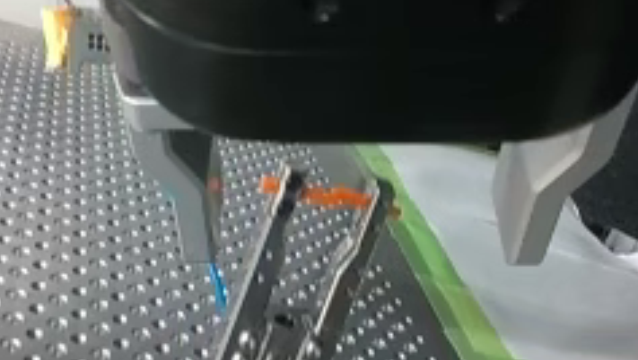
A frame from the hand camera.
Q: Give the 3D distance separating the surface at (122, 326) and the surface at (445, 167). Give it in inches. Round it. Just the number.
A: 19
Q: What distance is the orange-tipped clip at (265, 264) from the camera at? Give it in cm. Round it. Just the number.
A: 21
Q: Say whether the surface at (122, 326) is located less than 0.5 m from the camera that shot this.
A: yes
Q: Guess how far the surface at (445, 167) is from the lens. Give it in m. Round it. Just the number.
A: 0.83
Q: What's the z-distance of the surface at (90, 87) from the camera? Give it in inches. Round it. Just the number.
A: 28
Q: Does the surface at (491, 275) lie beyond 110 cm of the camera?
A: no
